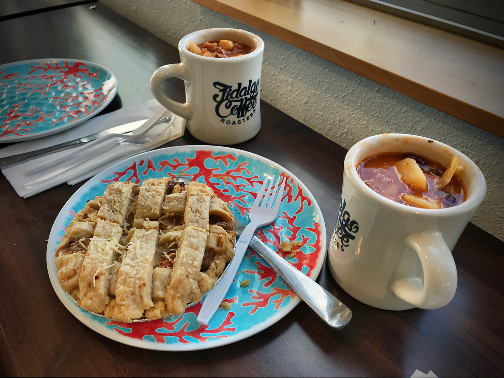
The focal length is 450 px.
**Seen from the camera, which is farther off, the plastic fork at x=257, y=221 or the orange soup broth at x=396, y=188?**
My answer is the plastic fork.

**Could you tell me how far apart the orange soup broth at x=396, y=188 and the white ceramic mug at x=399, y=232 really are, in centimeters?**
It's about 3.2 cm.

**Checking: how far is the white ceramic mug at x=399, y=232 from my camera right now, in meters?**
Roughly 0.260 m from the viewpoint.

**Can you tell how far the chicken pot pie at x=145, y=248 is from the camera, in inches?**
12.1 in.

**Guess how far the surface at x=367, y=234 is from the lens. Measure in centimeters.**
27.5 cm from the camera.

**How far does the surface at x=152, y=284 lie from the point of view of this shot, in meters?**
0.295 m, roughly.

